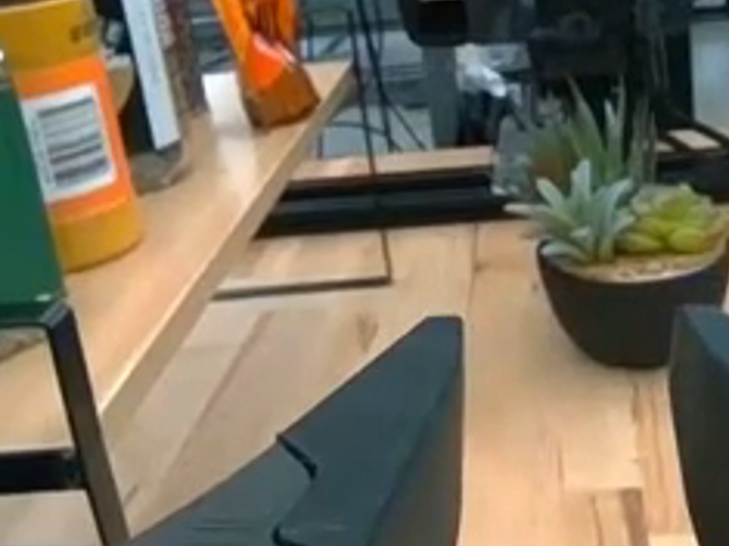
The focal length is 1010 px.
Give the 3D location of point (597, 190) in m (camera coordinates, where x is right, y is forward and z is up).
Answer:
(0.117, 0.493, 0.041)

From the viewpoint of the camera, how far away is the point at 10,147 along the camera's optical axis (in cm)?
27.6

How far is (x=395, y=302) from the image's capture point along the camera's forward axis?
2.068 ft

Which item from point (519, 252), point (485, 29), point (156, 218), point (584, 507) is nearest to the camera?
point (156, 218)

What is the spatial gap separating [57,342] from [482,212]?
20.83 inches

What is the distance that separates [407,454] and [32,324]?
17.2cm

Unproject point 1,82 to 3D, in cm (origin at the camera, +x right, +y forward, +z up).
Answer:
(-9.4, 27.3, 5.1)

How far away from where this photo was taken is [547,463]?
0.452 m

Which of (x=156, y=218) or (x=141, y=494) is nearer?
(x=156, y=218)

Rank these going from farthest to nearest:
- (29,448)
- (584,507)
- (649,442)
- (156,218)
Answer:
1. (649,442)
2. (584,507)
3. (156,218)
4. (29,448)

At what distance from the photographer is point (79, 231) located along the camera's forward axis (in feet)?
1.103

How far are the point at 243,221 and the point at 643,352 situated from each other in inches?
9.02

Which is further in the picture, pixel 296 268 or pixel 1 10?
pixel 296 268

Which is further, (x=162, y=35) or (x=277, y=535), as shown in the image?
(x=162, y=35)

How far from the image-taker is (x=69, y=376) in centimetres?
23.6

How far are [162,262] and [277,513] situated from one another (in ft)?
0.921

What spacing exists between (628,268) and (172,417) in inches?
9.73

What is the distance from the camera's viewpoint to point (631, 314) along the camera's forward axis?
1.580ft

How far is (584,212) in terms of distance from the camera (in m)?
0.479

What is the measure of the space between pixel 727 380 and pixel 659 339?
42.2 centimetres

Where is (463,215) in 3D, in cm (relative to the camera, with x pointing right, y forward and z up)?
(7.5, 73.5, 4.3)

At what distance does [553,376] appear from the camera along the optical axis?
1.699 ft

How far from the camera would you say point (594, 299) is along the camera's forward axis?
1.592 ft
